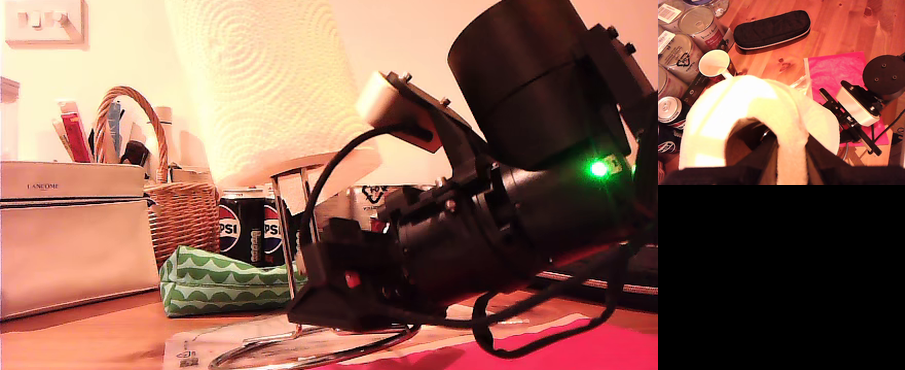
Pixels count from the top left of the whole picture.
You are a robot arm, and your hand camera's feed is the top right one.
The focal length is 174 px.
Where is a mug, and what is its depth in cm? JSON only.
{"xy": [715, 63], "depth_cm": 47.0}
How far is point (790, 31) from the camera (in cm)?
51.8
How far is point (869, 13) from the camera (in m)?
0.559
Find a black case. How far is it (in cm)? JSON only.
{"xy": [772, 29], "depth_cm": 52.5}
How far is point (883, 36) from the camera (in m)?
0.517
